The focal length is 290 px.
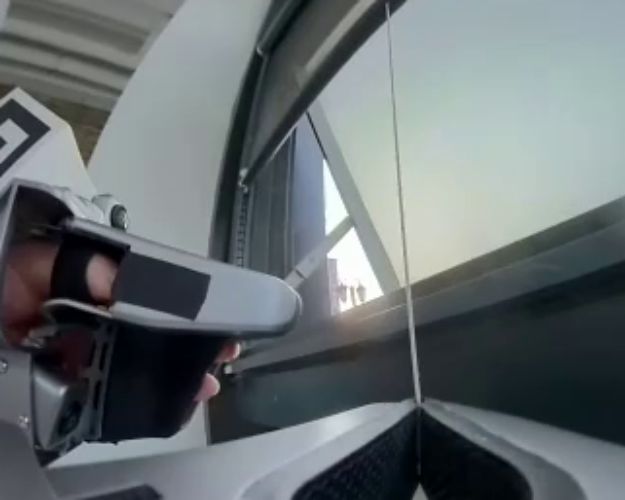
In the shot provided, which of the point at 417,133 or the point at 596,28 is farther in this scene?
the point at 417,133

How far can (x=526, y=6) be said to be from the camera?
31.7 centimetres

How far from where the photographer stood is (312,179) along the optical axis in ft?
2.33

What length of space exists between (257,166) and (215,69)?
1.323 ft

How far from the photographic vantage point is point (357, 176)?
2.217 ft

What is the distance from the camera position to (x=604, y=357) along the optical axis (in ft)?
0.23

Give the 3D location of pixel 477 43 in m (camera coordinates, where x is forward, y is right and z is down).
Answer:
(0.400, 0.260, -0.375)

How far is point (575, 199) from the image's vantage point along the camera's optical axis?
1.028 ft

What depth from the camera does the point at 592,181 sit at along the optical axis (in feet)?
0.95

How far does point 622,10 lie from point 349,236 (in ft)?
2.15

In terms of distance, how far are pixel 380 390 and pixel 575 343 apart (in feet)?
0.43

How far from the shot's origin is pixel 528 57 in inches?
13.23

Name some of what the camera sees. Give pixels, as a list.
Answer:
- screen cord (402,203)

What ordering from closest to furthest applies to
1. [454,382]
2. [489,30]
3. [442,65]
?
[454,382], [489,30], [442,65]

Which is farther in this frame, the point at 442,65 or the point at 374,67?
the point at 374,67

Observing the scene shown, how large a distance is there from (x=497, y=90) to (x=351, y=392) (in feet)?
1.64

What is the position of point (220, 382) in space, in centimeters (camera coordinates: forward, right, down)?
(45.3, -14.9, 19.8)

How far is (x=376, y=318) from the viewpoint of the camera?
17.1cm
